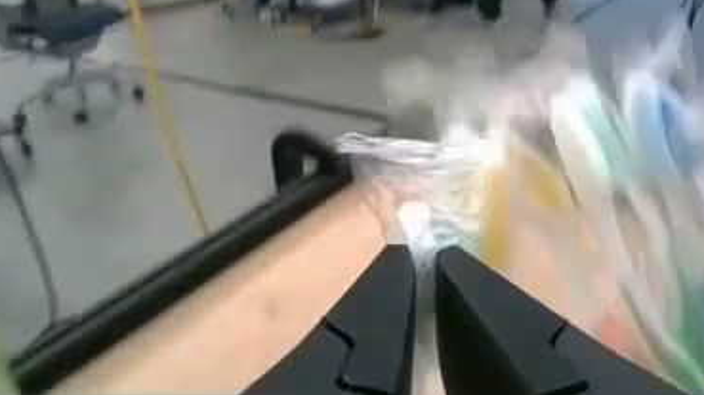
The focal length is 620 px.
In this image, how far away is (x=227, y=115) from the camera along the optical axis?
3.13 meters

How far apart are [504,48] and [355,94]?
40.31 inches

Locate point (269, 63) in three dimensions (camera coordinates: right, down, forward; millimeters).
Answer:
(-512, -836, 3824)

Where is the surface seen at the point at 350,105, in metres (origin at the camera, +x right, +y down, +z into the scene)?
(-0.010, -0.459, 3.065)

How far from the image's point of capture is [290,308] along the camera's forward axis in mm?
376

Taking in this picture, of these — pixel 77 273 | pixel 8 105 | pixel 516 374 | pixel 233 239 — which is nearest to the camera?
pixel 516 374

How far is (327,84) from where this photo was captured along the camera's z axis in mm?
3389

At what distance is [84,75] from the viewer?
11.459ft

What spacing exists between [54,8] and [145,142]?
3.455ft

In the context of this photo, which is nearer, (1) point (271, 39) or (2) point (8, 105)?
(2) point (8, 105)

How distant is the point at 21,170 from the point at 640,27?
3.48 meters

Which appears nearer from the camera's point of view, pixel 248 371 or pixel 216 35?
pixel 248 371

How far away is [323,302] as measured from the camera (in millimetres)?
378

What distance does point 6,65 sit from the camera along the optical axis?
12.232ft

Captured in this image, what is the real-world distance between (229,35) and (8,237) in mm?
2681

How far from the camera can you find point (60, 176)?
2.70 m

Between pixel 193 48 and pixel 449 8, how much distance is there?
1.91 meters

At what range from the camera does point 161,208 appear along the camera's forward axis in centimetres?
234.2

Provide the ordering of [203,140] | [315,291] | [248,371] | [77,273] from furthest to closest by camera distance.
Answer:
[203,140] → [77,273] → [315,291] → [248,371]

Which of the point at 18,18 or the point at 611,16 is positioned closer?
the point at 18,18

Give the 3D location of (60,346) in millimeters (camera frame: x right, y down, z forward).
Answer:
(-159, 81, 343)

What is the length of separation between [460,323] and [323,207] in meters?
0.40

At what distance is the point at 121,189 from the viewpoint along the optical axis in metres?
2.53
